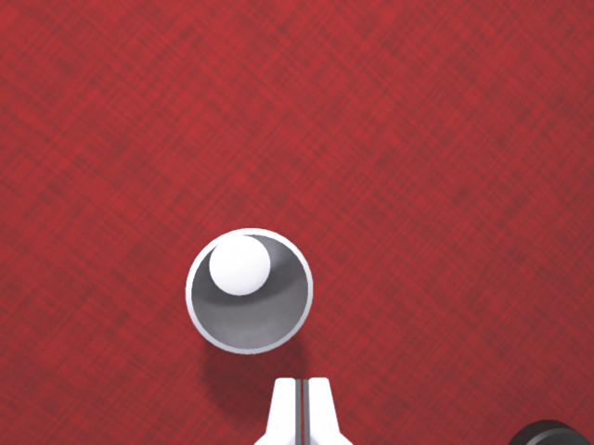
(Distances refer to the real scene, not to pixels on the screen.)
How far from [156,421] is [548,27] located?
0.475 m

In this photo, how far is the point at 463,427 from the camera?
17.52 inches

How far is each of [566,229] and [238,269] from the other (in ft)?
0.994

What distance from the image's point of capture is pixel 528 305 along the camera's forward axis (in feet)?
1.467

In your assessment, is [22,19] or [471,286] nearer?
[22,19]

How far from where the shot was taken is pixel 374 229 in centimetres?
41.4

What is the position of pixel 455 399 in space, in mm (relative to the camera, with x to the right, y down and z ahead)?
(144, 161, 441)

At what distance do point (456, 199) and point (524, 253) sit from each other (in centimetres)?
8.5

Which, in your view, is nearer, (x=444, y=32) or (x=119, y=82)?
(x=119, y=82)

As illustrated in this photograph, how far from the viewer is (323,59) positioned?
395 millimetres

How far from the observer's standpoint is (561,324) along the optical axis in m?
0.455

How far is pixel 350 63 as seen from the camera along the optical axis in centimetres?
39.9

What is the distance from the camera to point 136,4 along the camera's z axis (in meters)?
0.366

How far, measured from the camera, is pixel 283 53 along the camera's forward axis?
38.9 centimetres

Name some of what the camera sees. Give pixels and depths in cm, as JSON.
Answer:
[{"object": "cup", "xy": [249, 291], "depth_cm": 39.5}]

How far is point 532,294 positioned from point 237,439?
29.4 centimetres

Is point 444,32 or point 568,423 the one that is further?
point 568,423

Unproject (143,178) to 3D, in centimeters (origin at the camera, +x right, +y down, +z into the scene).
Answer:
(-11.9, -3.4, 37.7)
